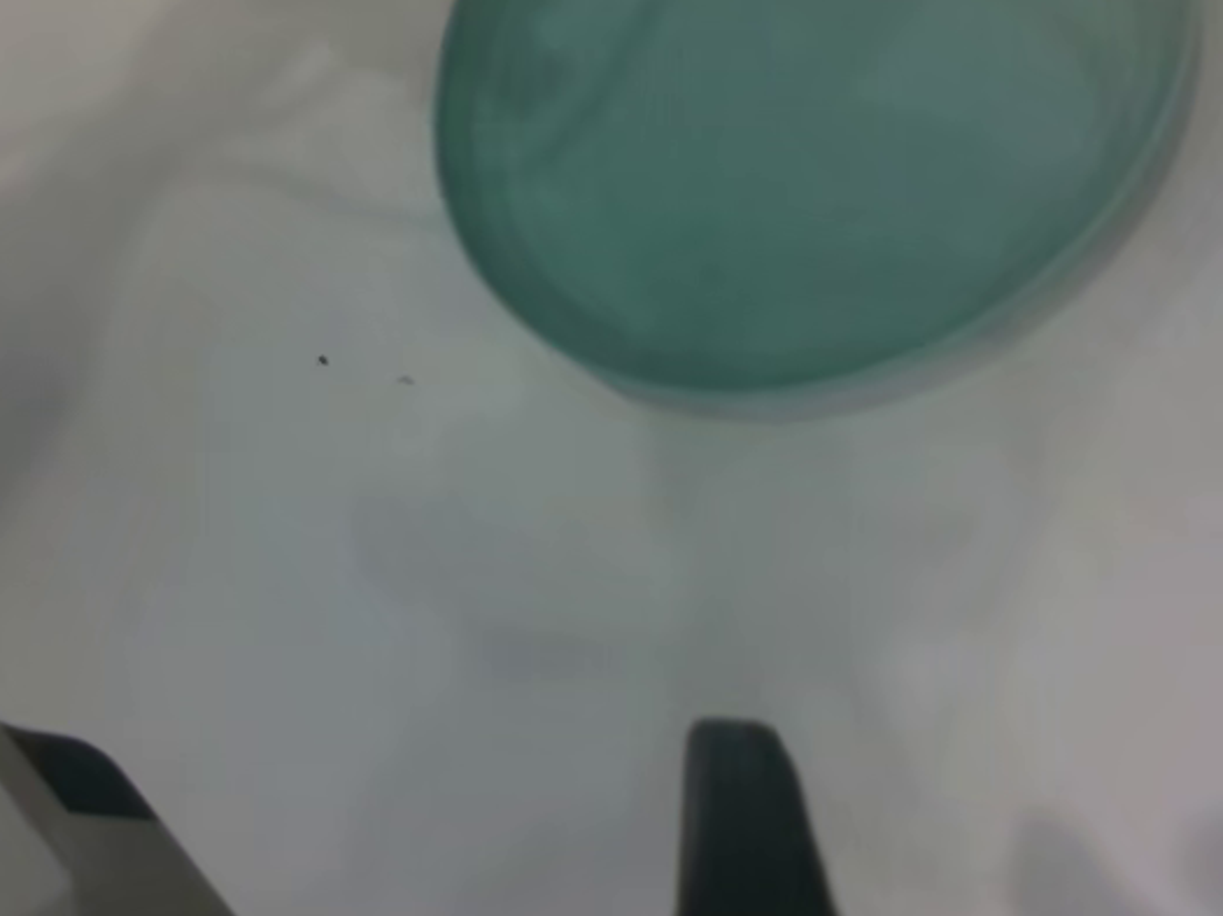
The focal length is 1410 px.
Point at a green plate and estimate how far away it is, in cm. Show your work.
Position in the image: (765, 143)
Endpoints: (439, 146), (1163, 146)
Apparent span = 1163 - 439 = 724 px
True span: about 19.2 cm
Depth = focal length * true span / apparent span = 1410 * 19.2 / 724 = 37.4 cm
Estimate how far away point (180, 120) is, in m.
0.50
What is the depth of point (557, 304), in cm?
39.6
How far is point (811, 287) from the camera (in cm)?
36.7
